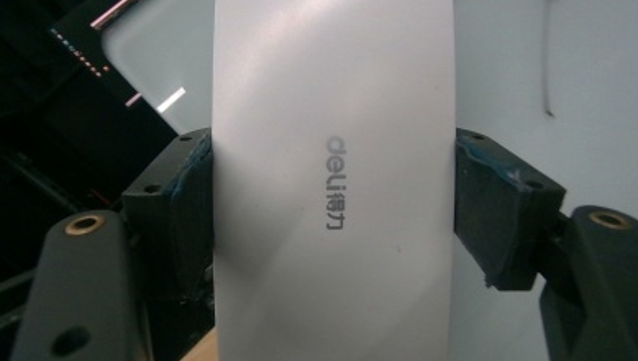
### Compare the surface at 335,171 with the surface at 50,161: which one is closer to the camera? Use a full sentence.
In the depth comparison of the surface at 335,171 and the surface at 50,161, the closer one is the surface at 335,171.

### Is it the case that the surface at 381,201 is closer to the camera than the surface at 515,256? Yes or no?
no

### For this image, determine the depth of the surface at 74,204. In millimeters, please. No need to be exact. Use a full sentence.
The surface at 74,204 appears at a camera distance of 1594 mm.

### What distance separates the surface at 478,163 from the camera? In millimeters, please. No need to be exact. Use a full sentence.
The camera depth at the surface at 478,163 is 89 mm.

